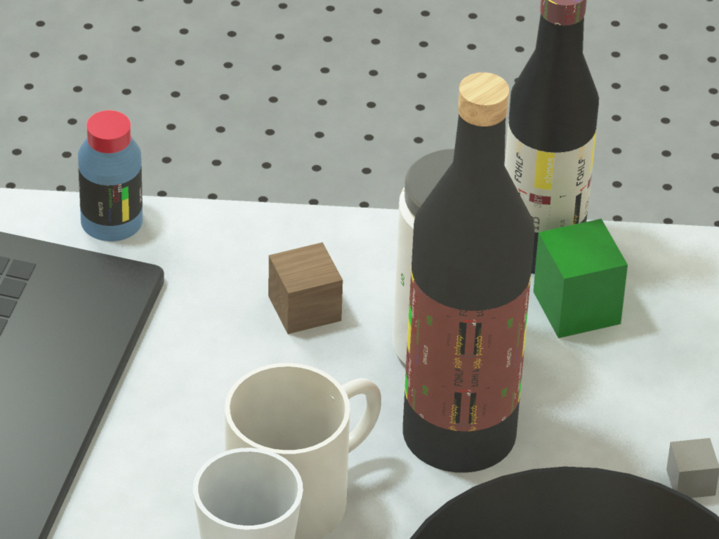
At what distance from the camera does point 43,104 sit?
3563mm

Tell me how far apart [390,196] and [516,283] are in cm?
139.7

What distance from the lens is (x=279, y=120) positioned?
355.6 centimetres

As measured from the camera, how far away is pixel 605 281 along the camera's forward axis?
7.402ft

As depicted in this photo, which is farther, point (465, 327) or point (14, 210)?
point (14, 210)

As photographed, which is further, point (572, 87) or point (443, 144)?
point (443, 144)

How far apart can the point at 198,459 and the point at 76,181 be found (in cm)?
132.0

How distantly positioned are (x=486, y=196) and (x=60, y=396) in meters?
0.349

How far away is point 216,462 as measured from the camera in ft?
6.745

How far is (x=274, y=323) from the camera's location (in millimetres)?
2283

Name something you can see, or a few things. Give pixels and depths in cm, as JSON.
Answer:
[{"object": "block", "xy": [580, 278], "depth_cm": 224.5}, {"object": "bottle", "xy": [554, 122], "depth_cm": 222.7}]

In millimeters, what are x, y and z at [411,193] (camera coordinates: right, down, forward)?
(34, -49, 2156)

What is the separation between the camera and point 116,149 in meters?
2.286

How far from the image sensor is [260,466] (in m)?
2.067

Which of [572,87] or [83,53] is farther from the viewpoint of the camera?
[83,53]

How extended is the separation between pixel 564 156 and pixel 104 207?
32.4 centimetres

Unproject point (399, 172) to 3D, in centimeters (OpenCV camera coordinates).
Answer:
(4.2, -10.1, 350.1)

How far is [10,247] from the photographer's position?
231.2 cm
